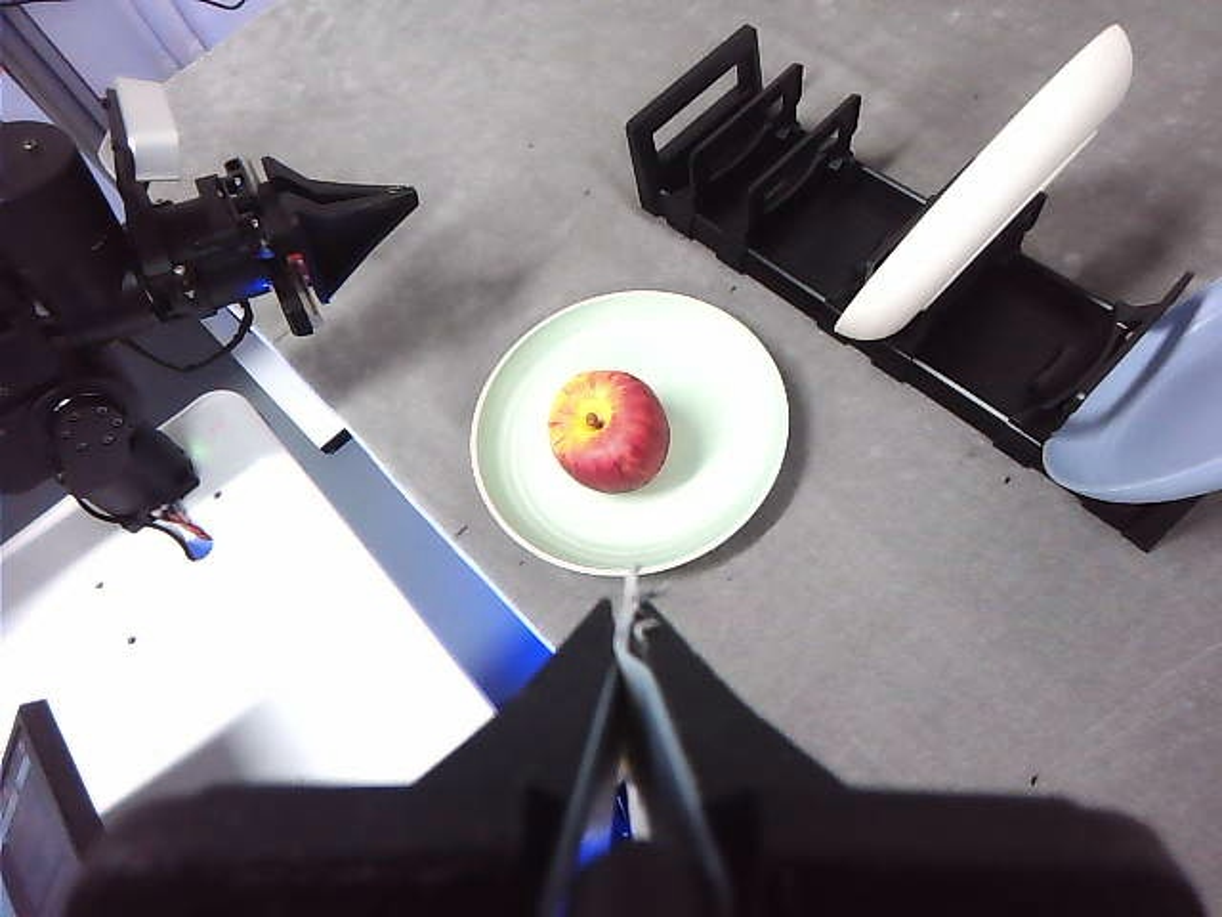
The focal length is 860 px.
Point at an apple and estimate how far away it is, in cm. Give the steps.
Location: (608, 428)
Edge pixels: (609, 371), (609, 491)
Apparent span = 491 − 371 = 120 px
Real span ≈ 7.0 cm
Depth = focal length × real span / apparent span = 860 × 7.0 / 120 = 50.2 cm
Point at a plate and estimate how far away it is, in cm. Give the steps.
Location: (715, 381)
Edge pixels: (472, 432), (787, 432)
Apparent span = 787 − 472 = 315 px
Real span ≈ 19.7 cm
Depth = focal length × real span / apparent span = 860 × 19.7 / 315 = 53.8 cm
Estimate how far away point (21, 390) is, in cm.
43.8
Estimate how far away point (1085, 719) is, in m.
0.441
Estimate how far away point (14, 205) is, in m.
0.368
